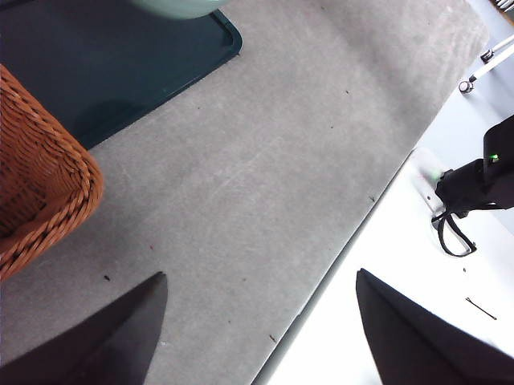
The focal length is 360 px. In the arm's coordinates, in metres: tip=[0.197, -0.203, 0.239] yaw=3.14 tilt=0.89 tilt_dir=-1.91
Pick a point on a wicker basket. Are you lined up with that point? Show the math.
Wicker basket: at (50, 178)
Going straight down, the gripper lands at: (166, 338)
Gap right in the image ~ -0.104 m
Gap up in the image ~ 0.107 m
Image right, in the arm's axes = (cos(yaw), sin(yaw)) = (cos(3.14), sin(3.14)) = (-1.000, 0.002)
Image up, in the arm's axes = (-sin(yaw), cos(yaw)) = (-0.002, -1.000)
Move = gap right * image right + gap up * image up = -0.104 * (-1.000, 0.002) + 0.107 * (-0.002, -1.000) = (0.104, -0.107) m
Goal = tip + move = (0.197, -0.203) + (0.104, -0.107) = (0.301, -0.310) m
Distance to move = sqrt(0.104**2 + (-0.107)**2) = 0.149 m
Lined up (within 0.02 m)? 0.149 >= 0.02, so no
